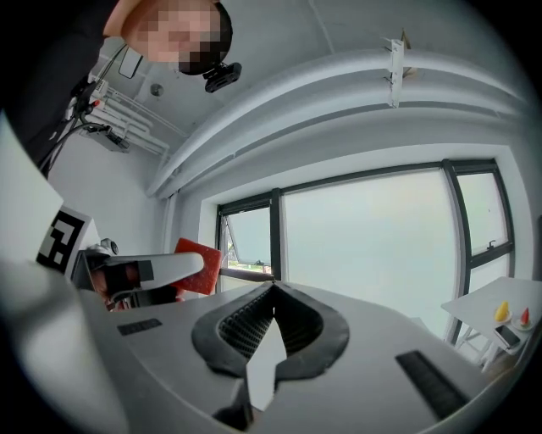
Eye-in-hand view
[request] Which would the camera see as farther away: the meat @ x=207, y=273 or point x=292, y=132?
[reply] point x=292, y=132
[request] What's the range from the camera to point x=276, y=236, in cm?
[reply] approx. 113.4 cm
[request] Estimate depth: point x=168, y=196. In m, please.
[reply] approx. 1.558 m
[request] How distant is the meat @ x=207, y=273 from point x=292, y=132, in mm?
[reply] approx. 985 mm
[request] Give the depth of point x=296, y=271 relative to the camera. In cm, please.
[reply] approx. 108.6 cm
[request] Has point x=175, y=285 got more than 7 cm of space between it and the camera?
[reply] yes
